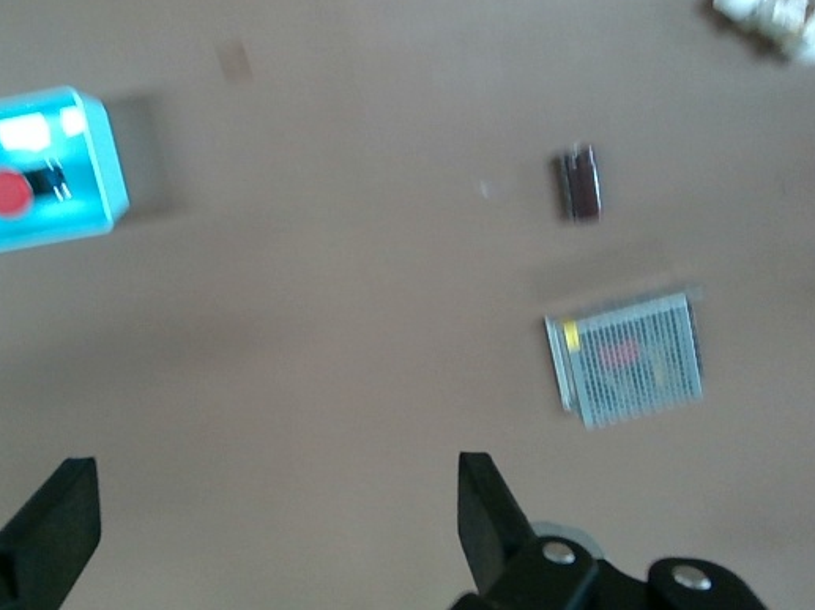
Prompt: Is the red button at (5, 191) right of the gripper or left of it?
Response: Left.

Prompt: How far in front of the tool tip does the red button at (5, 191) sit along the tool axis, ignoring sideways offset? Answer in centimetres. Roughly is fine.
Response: 31 centimetres.

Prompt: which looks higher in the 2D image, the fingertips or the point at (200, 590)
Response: The fingertips.

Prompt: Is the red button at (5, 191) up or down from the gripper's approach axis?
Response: Up.

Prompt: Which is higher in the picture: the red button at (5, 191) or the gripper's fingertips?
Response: The red button at (5, 191).

